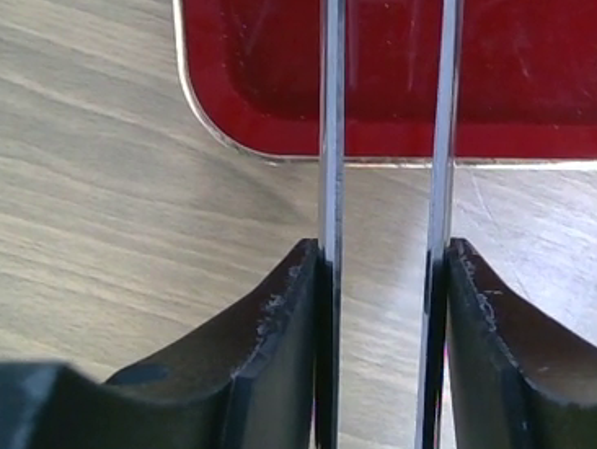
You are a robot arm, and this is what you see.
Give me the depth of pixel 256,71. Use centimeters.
approximately 20.3 centimeters
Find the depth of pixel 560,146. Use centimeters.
approximately 18.7 centimeters
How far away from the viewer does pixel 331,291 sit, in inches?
approximately 5.5 inches
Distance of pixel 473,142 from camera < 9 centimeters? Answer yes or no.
no
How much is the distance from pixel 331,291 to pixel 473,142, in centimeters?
approximately 8.1 centimeters
